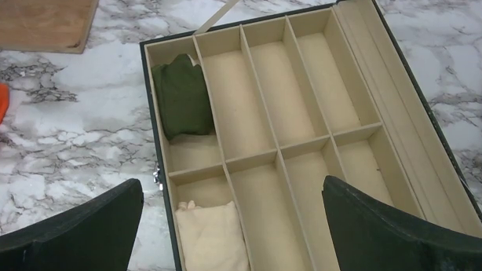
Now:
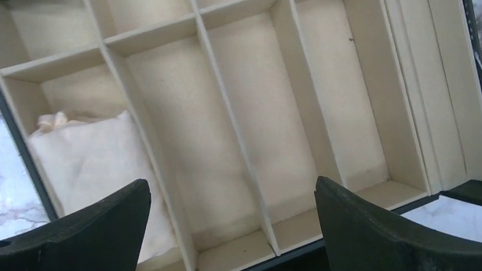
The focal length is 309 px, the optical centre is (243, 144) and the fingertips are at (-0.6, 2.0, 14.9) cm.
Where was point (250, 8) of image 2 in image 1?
[308, 148]
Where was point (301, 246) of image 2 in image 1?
out of view
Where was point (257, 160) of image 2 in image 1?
[313, 251]
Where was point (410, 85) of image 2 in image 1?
[419, 197]
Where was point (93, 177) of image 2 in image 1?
[208, 240]
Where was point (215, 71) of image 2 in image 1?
[288, 182]
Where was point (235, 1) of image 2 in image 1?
[300, 143]
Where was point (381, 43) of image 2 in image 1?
[396, 171]
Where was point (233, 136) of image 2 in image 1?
[297, 228]
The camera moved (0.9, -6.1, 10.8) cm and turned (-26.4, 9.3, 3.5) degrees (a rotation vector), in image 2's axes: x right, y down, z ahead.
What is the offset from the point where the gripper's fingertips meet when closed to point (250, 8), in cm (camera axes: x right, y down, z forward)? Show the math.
Match in image 1: (308, 148)
Lens distortion: small, but there's too little parallax to triangulate reliably
Depth ~ 20.8 cm
Right of the camera = (x - centre x) * depth / focal length = (250 - 243) * 20.8 / 309 = 0.5 cm
Down from the camera = (y - centre y) * depth / focal length = (8 - 144) * 20.8 / 309 = -9.2 cm
From the fingertips = (right, down, depth) - fingertips = (0.5, -9.2, 20.8) - (-0.6, 2.0, 14.9) = (1.1, -11.2, 5.9) cm
If I closed now, would that point be between the fingertips? no
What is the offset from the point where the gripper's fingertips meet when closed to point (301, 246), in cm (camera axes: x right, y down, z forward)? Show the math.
Match in image 1: out of view, so can't triangulate
Depth ~ 21.1 cm
Right of the camera = (x - centre x) * depth / focal length = (301 - 243) * 21.1 / 309 = 4.0 cm
Down from the camera = (y - centre y) * depth / focal length = (246 - 144) * 21.1 / 309 = 7.0 cm
From the fingertips = (right, down, depth) - fingertips = (4.0, 7.0, 21.1) - (-0.6, 2.0, 14.9) = (4.6, 5.0, 6.2) cm
If I closed now, would that point be between the fingertips? no
